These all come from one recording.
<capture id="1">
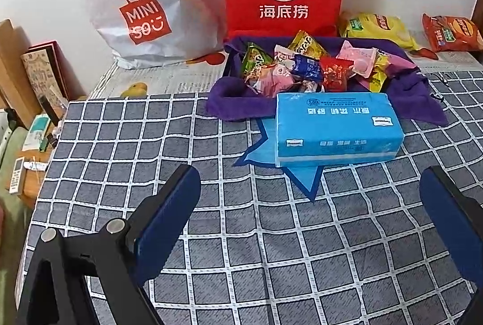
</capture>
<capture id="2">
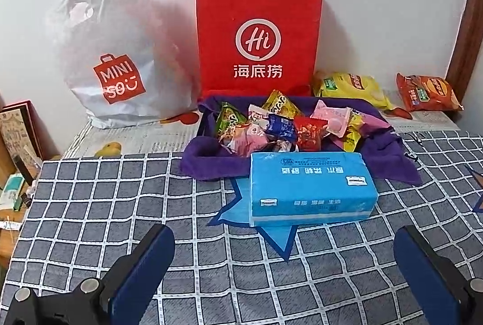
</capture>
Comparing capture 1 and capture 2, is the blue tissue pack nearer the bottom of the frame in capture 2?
yes

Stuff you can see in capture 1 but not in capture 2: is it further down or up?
down

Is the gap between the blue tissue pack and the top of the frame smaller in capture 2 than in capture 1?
no

